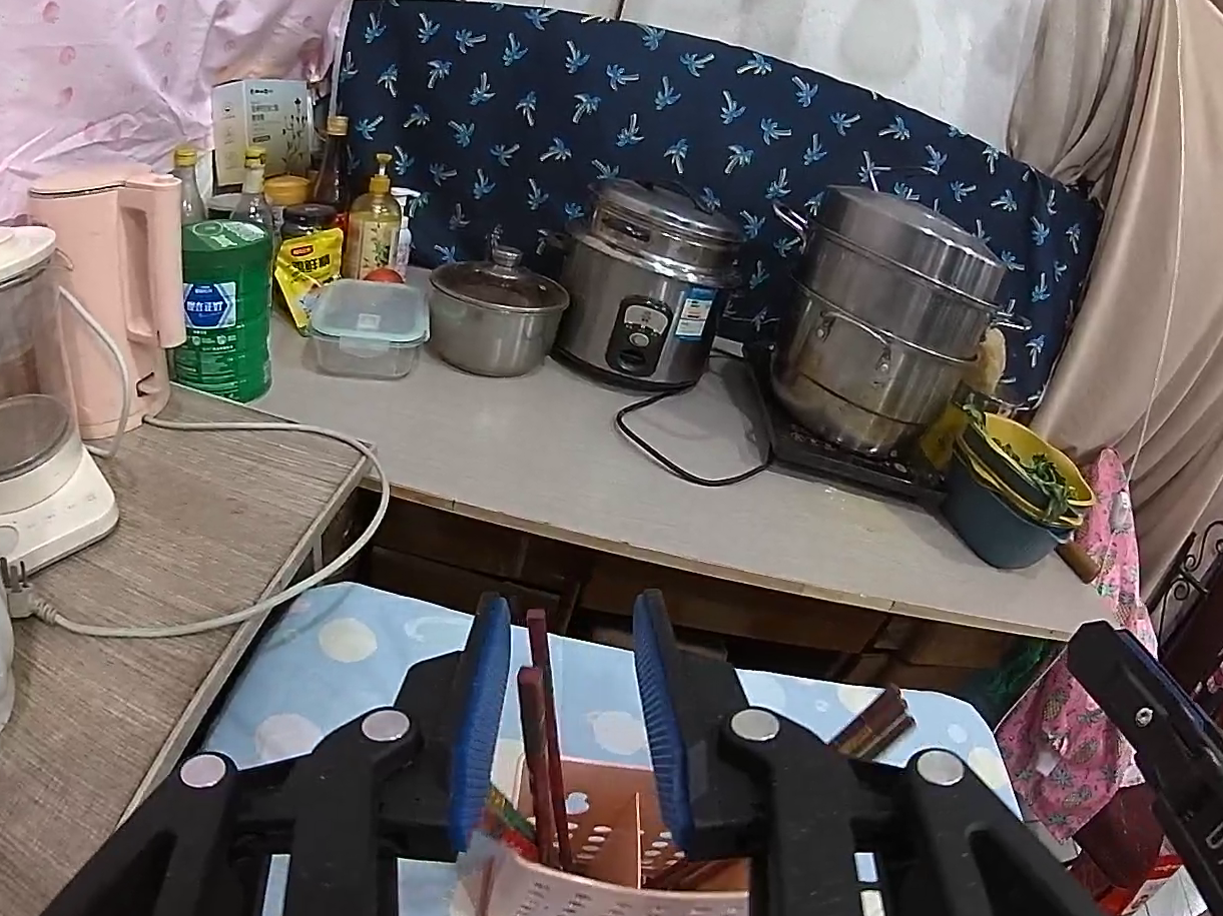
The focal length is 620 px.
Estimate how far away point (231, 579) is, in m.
0.389
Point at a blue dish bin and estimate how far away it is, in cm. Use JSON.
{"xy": [1005, 541], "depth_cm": 66.0}
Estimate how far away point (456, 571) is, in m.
0.769
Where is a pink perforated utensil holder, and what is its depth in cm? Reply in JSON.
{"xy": [598, 911], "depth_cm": 22.8}
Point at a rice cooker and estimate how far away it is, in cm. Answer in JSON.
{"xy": [648, 274], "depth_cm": 76.2}
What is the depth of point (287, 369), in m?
0.703
